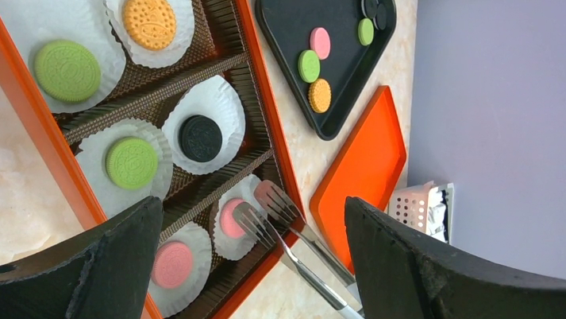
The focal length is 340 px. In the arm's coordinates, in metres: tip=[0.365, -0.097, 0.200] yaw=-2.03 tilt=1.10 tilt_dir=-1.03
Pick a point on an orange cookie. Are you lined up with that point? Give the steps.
Orange cookie: at (148, 17)
Going straight down, the gripper lands at: (89, 179)
Error right in the picture ≈ 0.044 m
Error up in the picture ≈ 0.135 m
Picture right, in the arm's axes = (cos(yaw), sin(yaw)) = (cos(-2.03), sin(-2.03)) = (-0.443, -0.896)
Picture up, in the arm's axes = (-sin(yaw), cos(yaw)) = (0.896, -0.443)
Move = error right × picture right + error up × picture up = 0.044 × (-0.443, -0.896) + 0.135 × (0.896, -0.443) = (0.101, -0.099) m
Goal = tip + move = (0.365, -0.097) + (0.101, -0.099) = (0.466, -0.196) m
Distance to move = √(0.101² + (-0.099)²) = 0.141 m
Lined up (within 0.02 m)? 0.141 ≥ 0.02, so no
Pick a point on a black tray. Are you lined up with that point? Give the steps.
Black tray: at (306, 0)
Going straight down, the gripper lands at: (89, 179)
Error right in the picture ≈ 0.289 m
Error up in the picture ≈ 0.231 m
Picture right, in the arm's axes = (cos(yaw), sin(yaw)) = (cos(-2.03), sin(-2.03)) = (-0.443, -0.896)
Picture up, in the arm's axes = (-sin(yaw), cos(yaw)) = (0.896, -0.443)
Move = error right × picture right + error up × picture up = 0.289 × (-0.443, -0.896) + 0.231 × (0.896, -0.443) = (0.079, -0.361) m
Goal = tip + move = (0.365, -0.097) + (0.079, -0.361) = (0.444, -0.458) m
Distance to move = √(0.079² + (-0.361)²) = 0.370 m
Lined up (within 0.02 m)? 0.370 ≥ 0.02, so no
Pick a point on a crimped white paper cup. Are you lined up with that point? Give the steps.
Crimped white paper cup: at (51, 8)
Going straight down, the gripper lands at: (89, 179)
Error right in the picture ≈ -0.029 m
Error up in the picture ≈ 0.124 m
Picture right, in the arm's axes = (cos(yaw), sin(yaw)) = (cos(-2.03), sin(-2.03)) = (-0.443, -0.896)
Picture up, in the arm's axes = (-sin(yaw), cos(yaw)) = (0.896, -0.443)
Move = error right × picture right + error up × picture up = -0.029 × (-0.443, -0.896) + 0.124 × (0.896, -0.443) = (0.124, -0.029) m
Goal = tip + move = (0.365, -0.097) + (0.124, -0.029) = (0.489, -0.126) m
Distance to move = √(0.124² + (-0.029)²) = 0.127 m
Lined up (within 0.02 m)? 0.127 ≥ 0.02, so no
